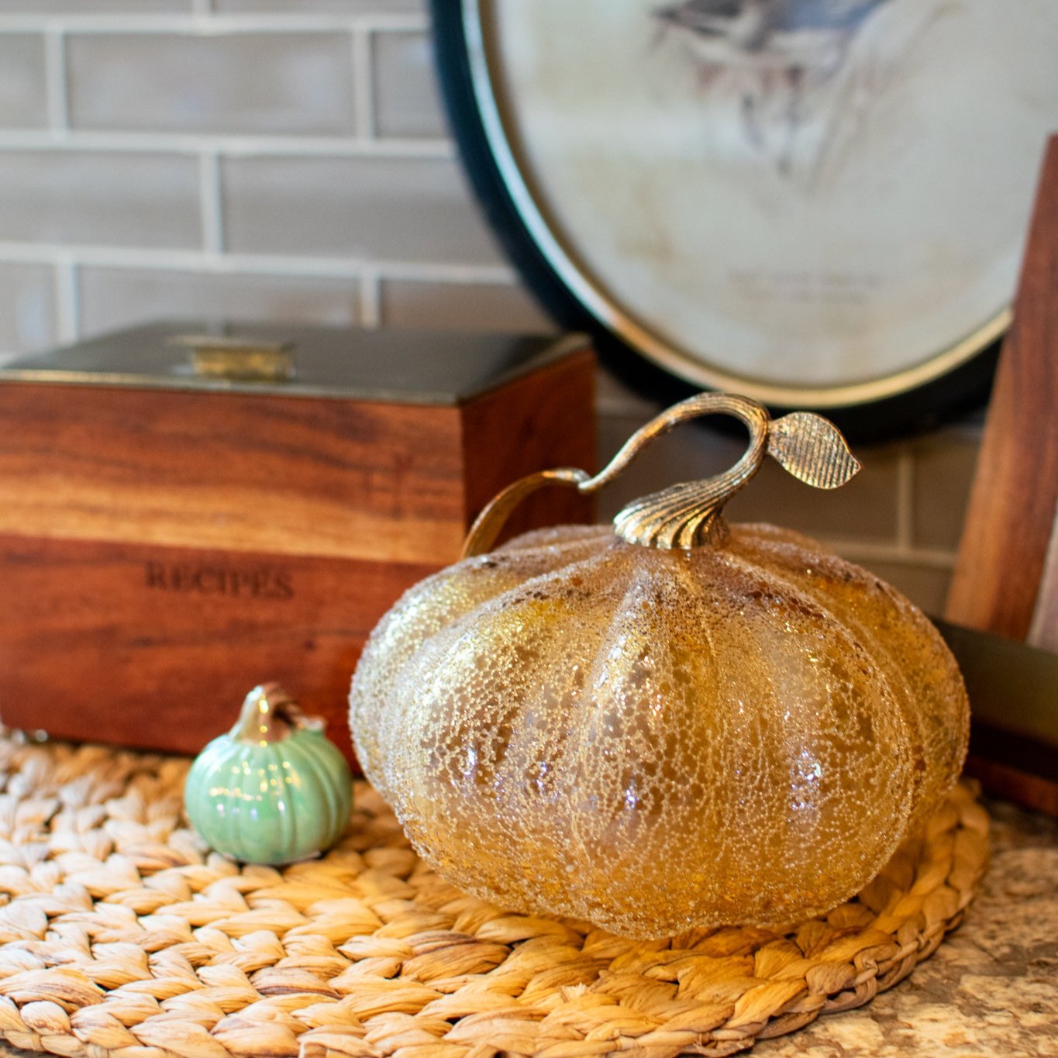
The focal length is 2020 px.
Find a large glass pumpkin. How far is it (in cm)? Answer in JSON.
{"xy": [660, 708], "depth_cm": 66.7}
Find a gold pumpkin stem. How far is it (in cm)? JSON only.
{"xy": [691, 498], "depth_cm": 71.3}
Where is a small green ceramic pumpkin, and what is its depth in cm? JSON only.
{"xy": [269, 785], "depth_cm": 77.0}
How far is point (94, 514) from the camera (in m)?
0.86
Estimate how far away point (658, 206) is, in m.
0.96
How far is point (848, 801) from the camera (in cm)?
67.3
